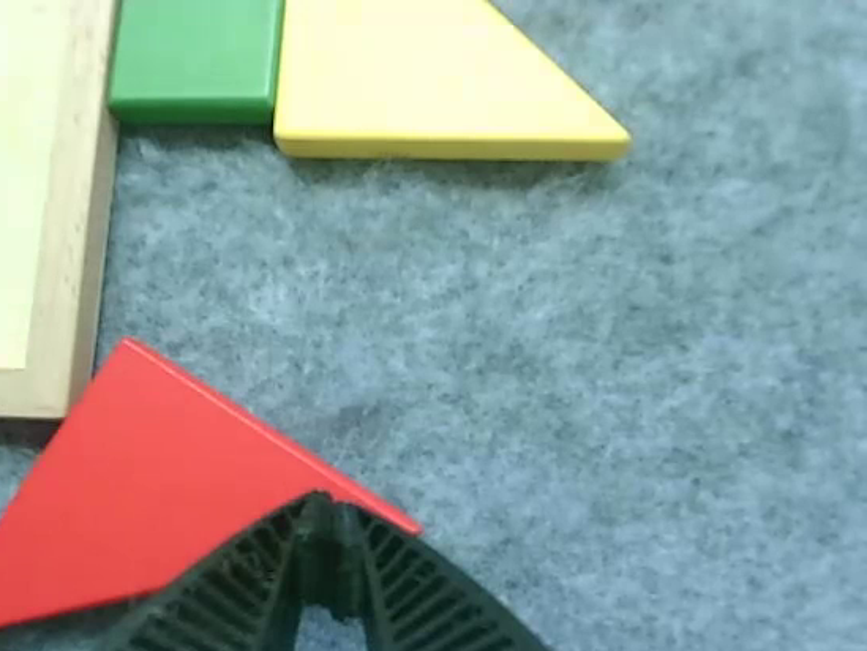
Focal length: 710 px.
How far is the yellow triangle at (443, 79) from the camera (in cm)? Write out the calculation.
Actual size ≈ 5.5 cm
Edge pixels: (280, 79), (570, 79)
Size in the image = 570 - 280 = 290 px
Distance from the camera = focal length · actual size / size in the image = 710 · 5.5 / 290 = 13.5 cm
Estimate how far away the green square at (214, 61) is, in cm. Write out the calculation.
Actual size ≈ 3.3 cm
Edge pixels: (114, 61), (277, 61)
Size in the image = 277 - 114 = 163 px
Distance from the camera = focal length · actual size / size in the image = 710 · 3.3 / 163 = 14.4 cm
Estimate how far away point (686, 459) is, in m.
0.13
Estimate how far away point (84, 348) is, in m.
0.14
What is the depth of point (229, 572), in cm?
10.1
